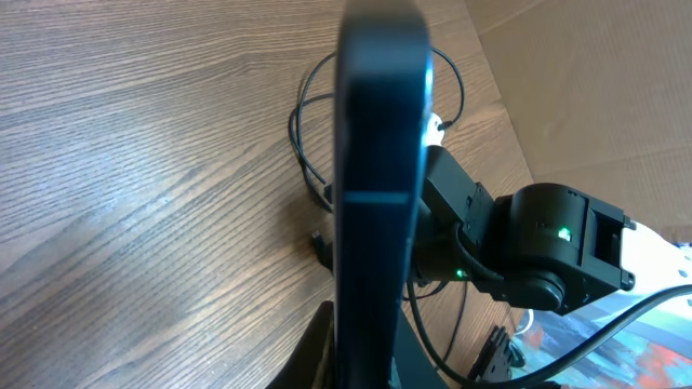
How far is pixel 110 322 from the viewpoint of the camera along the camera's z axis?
11.48 inches

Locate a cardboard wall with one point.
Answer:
(584,98)

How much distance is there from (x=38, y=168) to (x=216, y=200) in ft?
0.475

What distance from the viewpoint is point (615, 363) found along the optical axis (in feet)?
3.315

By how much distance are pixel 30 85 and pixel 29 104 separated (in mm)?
16

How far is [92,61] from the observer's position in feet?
1.035

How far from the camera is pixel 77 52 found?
0.309m

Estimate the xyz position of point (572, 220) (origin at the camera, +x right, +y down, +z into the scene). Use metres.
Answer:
(0.152, 0.017, 0.235)

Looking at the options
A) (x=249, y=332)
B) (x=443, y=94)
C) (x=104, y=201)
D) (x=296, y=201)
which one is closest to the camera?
(x=104, y=201)

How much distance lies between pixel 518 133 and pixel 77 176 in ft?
2.969

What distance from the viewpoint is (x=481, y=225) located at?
266 millimetres

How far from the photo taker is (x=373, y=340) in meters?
0.062

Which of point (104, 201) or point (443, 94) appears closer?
point (104, 201)

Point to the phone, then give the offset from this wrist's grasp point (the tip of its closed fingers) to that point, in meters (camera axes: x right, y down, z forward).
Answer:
(378, 162), offset (0.005, -0.038, -0.052)

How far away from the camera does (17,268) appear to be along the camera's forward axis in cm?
26.2

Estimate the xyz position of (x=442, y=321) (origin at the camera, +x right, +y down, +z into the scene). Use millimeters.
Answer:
(157, 207, 574)

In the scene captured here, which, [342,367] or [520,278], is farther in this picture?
[520,278]

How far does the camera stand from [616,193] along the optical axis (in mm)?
814

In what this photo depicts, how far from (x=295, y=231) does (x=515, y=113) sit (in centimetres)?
70.7
